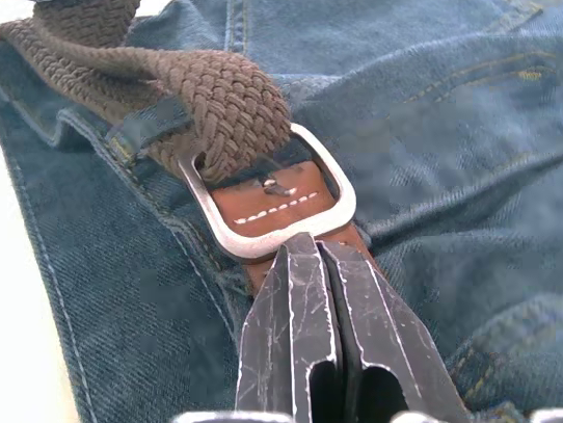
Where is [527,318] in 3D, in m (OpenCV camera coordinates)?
(0.062, 0.027, 0.102)

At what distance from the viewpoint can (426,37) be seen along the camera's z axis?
0.681 feet

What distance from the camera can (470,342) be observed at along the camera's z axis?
102 millimetres

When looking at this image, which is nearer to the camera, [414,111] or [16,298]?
[16,298]

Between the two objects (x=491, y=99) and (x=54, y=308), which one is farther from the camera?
(x=491, y=99)

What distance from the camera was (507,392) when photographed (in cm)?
9.2

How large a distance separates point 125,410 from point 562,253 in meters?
0.125

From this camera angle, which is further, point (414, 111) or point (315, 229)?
point (414, 111)

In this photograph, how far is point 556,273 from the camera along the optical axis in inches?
4.46

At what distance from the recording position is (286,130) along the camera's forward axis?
11.9cm

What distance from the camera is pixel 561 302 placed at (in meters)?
0.107

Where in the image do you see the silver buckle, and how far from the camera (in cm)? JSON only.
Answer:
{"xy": [269, 239], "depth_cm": 10.4}

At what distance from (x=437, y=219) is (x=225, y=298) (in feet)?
0.229

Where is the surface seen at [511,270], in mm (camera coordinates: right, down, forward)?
(65, 17, 114)

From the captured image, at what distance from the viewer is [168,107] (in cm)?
12.1

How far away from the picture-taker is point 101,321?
0.362ft

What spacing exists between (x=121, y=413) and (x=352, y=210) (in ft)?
0.247

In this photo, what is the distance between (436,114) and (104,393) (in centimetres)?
13.9
